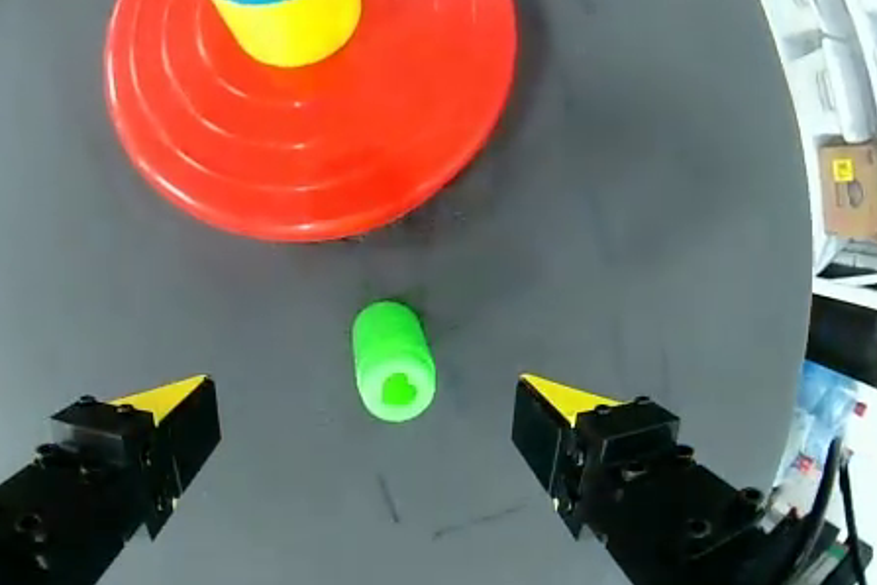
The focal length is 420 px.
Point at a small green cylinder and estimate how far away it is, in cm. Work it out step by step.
Pixel: (393, 358)
Edge pixels: (356, 365), (430, 356)
Size in pixels = √((430 − 356)² + (365 − 356)²) = 75 px
True size ≈ 2.2 cm
Distance from the camera = focal length × true size ÷ size in pixels = 420 × 2.2 ÷ 75 = 12.3 cm
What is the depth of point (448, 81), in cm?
13.7
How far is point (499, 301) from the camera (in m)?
0.165
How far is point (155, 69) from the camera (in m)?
0.131
